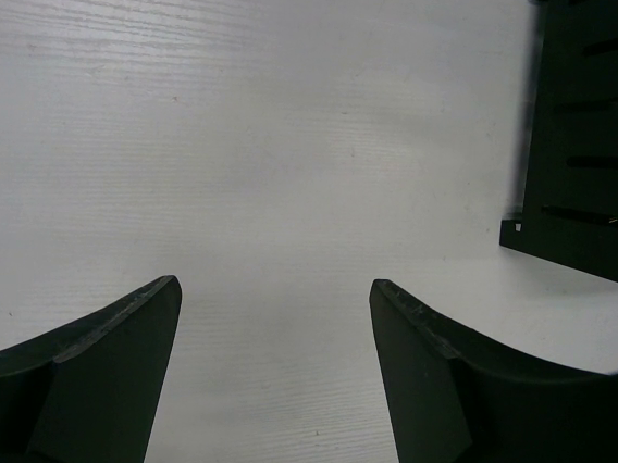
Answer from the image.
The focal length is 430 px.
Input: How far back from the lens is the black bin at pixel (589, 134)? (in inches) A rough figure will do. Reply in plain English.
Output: The black bin at pixel (589, 134) is at a depth of 10 in.
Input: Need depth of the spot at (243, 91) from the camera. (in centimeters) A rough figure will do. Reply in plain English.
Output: The distance between the lens and the spot at (243, 91) is 25 cm.
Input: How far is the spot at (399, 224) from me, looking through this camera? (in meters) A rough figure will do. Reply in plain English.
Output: The spot at (399, 224) lies at roughly 0.29 m from the camera.
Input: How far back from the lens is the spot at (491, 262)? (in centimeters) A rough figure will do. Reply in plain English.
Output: The z-distance from the camera to the spot at (491, 262) is 32 cm.
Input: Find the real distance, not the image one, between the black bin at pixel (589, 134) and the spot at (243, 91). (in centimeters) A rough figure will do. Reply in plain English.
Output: The vector from the black bin at pixel (589, 134) to the spot at (243, 91) has a length of 20 cm.
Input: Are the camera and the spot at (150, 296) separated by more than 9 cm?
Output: yes
